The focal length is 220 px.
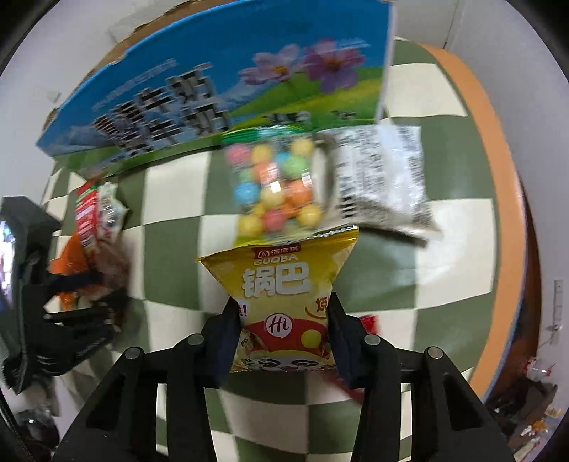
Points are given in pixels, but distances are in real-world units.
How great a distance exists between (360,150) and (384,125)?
3.3 cm

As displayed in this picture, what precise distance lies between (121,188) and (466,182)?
35.0 centimetres

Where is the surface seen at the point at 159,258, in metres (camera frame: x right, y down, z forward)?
(-0.117, 0.016, 0.182)

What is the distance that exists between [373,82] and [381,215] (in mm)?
88

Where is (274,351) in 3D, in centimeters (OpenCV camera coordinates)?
(-0.5, 5.1, 9.3)

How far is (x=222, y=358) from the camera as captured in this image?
7.0 centimetres

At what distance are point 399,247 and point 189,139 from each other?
18.6 cm

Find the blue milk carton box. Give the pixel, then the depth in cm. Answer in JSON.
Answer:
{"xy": [221, 88], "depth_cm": 10.8}

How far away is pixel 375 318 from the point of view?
0.14 m

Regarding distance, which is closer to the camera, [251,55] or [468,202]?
[251,55]

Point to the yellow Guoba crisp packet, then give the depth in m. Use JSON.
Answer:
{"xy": [284, 287], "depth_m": 0.095}

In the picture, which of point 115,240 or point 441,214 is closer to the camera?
point 441,214

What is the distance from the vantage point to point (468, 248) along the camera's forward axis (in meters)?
0.12

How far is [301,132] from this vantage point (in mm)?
151

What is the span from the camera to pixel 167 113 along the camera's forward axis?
0.406 feet

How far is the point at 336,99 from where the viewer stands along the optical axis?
0.12 meters

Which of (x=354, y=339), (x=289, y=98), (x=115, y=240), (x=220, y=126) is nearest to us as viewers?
(x=354, y=339)

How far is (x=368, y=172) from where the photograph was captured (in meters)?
0.14

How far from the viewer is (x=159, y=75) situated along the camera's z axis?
0.288ft

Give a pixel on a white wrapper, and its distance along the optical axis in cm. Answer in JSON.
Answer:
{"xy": [380, 174], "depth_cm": 13.7}
